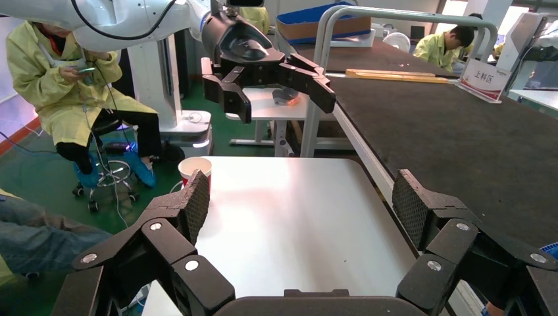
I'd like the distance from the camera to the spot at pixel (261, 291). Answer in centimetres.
55.9 centimetres.
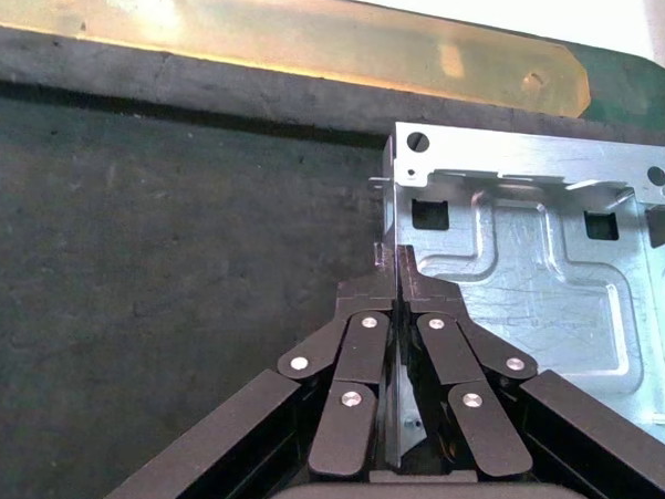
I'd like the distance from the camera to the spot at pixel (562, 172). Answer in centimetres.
16.7 centimetres.
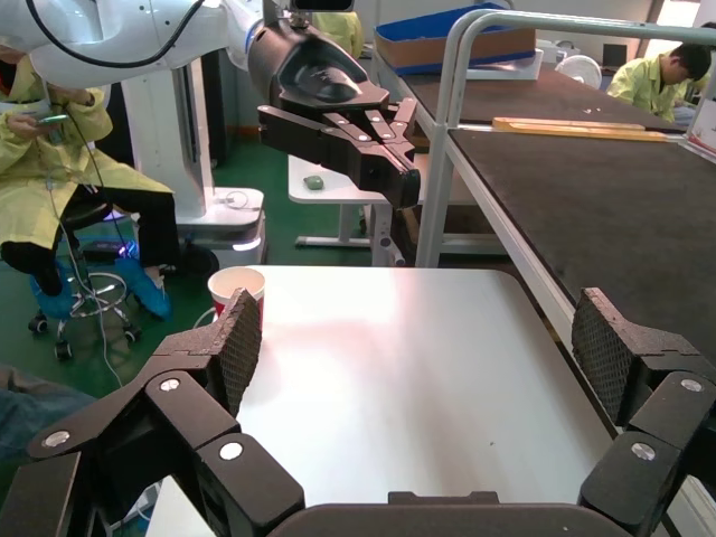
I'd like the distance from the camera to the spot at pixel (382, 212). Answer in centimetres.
156.2 centimetres.
